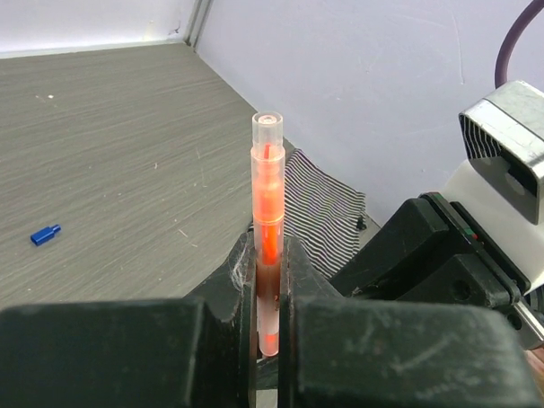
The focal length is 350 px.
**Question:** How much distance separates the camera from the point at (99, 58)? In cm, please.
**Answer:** Around 69.9 centimeters.

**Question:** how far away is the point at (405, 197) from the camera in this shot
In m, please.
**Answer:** Looks like 0.773 meters.

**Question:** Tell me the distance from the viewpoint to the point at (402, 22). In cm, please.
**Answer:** It's about 64.0 centimeters away.

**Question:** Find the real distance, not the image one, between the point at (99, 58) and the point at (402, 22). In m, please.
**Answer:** The distance is about 0.593 meters.

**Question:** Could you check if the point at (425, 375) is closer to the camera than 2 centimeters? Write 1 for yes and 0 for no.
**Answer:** 0

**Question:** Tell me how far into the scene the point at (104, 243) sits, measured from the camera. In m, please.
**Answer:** Around 0.469 meters.

